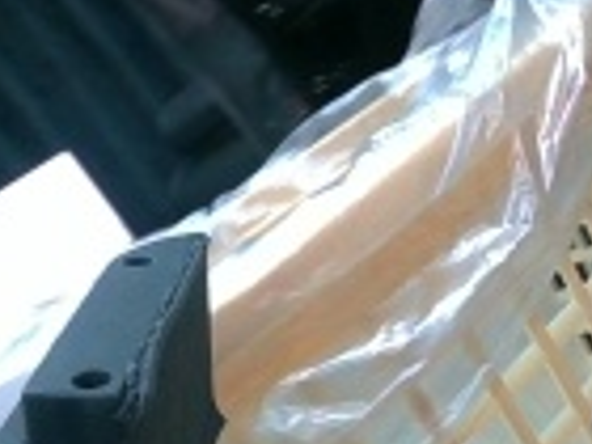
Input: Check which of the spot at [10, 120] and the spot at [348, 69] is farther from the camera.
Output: The spot at [10, 120] is farther.
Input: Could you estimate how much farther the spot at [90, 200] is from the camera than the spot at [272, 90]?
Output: It's 0.74 meters deeper.
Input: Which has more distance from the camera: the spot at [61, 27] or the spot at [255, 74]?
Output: The spot at [61, 27] is further.
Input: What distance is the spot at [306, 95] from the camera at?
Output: That's 1.64 meters.
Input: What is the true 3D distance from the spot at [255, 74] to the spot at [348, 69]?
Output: About 0.16 meters, straight-line.
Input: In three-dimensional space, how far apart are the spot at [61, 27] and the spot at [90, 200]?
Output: approx 0.61 meters
